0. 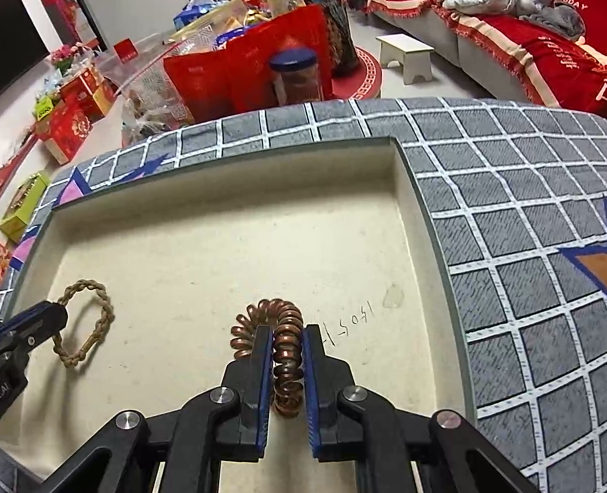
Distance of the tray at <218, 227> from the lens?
7.8 inches
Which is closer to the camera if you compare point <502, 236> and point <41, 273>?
point <502, 236>
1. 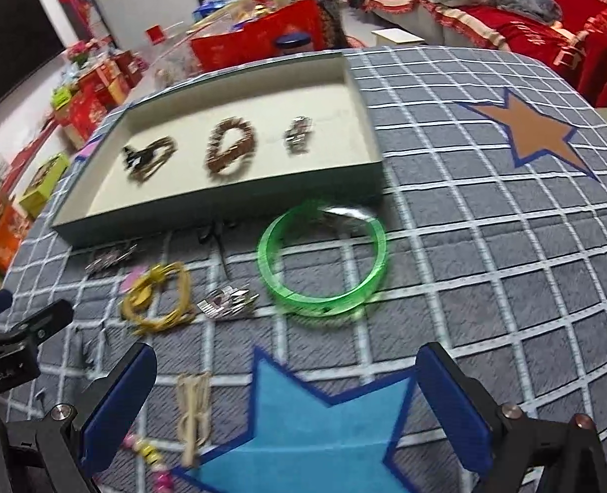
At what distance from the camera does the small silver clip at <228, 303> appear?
7.0 inches
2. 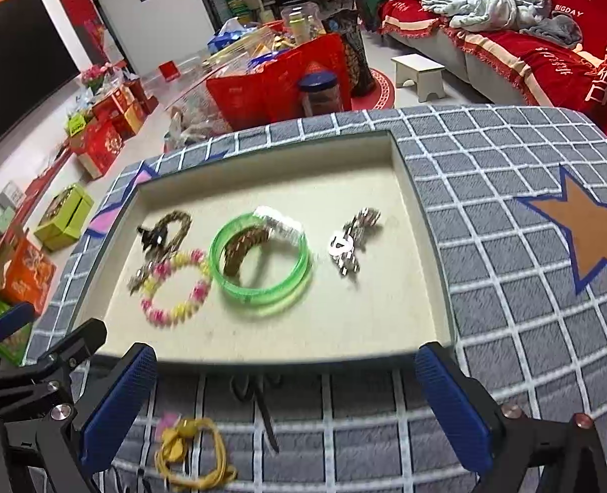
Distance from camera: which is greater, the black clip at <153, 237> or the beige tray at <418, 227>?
the black clip
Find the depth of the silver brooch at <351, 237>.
9.1 inches
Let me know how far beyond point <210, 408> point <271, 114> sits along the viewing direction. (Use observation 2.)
18.4 inches
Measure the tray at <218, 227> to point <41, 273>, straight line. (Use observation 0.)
6.7 inches
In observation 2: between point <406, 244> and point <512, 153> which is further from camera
point <512, 153>
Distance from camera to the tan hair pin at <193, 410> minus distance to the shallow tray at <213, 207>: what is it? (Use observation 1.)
-2.5 inches
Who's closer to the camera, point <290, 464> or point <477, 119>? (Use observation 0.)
point <290, 464>
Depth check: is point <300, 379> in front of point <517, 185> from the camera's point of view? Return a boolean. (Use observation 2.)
true
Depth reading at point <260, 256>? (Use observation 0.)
7.1 inches
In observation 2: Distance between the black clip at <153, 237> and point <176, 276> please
2.1 inches
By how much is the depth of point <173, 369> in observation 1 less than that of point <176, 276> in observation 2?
3.8 inches
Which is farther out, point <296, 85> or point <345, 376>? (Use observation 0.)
point <296, 85>
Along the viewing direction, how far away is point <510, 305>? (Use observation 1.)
5.7 inches
